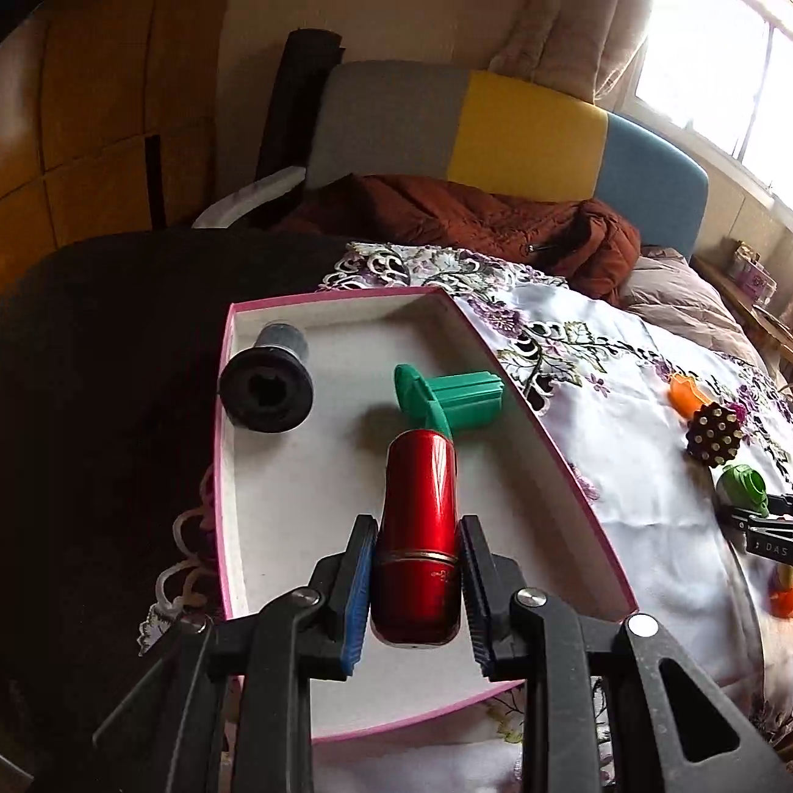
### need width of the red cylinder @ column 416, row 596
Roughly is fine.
The span of the red cylinder @ column 416, row 596 from edge to edge is 2 cm.

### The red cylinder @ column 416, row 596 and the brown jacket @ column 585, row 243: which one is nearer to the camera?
Comparing the red cylinder @ column 416, row 596 with the brown jacket @ column 585, row 243, the nearer to the camera is the red cylinder.

